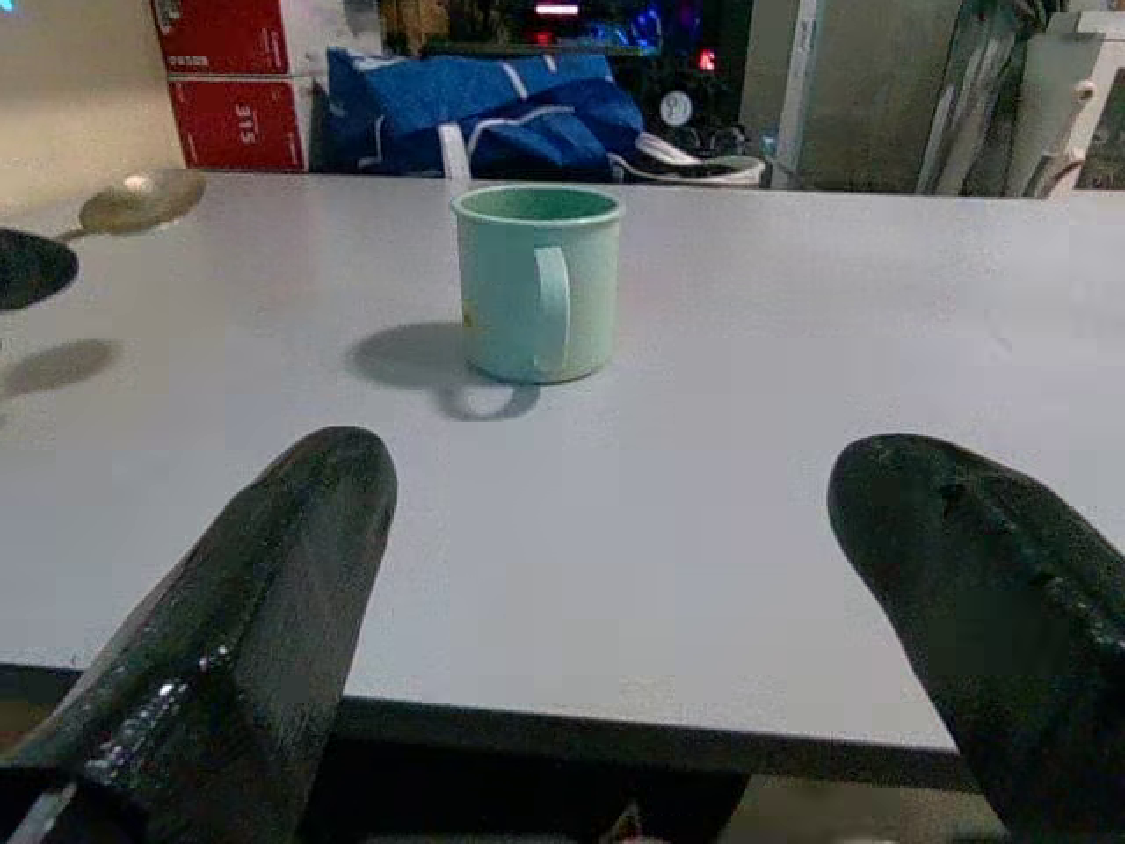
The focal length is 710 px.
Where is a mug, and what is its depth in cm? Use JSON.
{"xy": [537, 247], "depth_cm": 30.8}
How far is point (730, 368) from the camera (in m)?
0.362
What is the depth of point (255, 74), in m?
0.821
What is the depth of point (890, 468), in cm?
8.8
